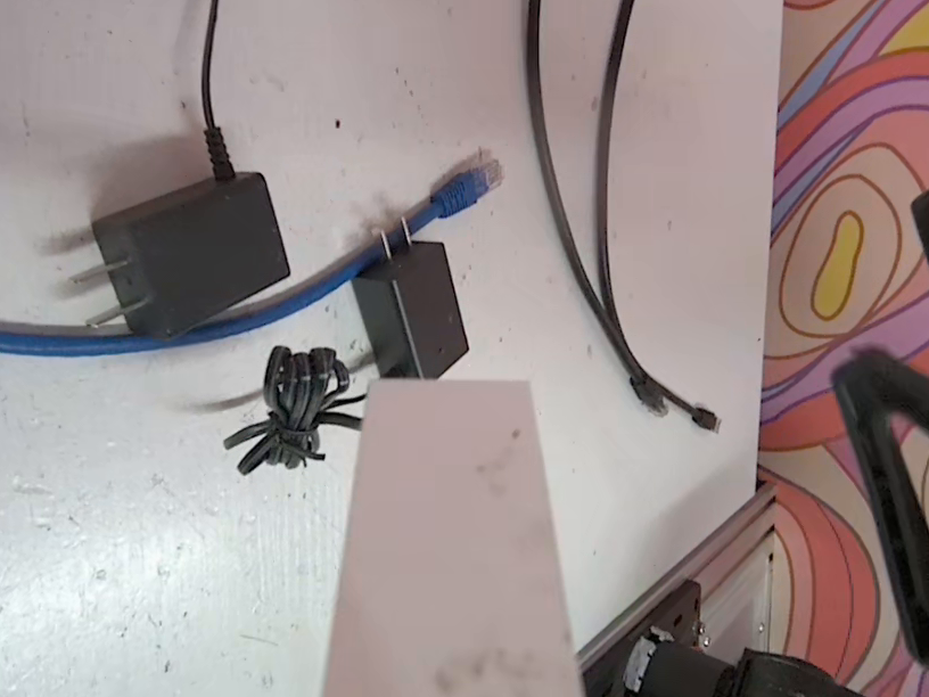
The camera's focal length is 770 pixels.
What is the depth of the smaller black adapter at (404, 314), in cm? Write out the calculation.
True size ≈ 4.0 cm
Edge pixels: (365, 325), (457, 300)
Size in the image = √((457 − 365)² + (325 − 300)²) = 95 px
Depth = focal length × true size ÷ size in the image = 770 × 4.0 ÷ 95 = 32.4 cm
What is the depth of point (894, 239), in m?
0.678
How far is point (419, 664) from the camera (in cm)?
7.4
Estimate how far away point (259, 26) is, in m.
0.267
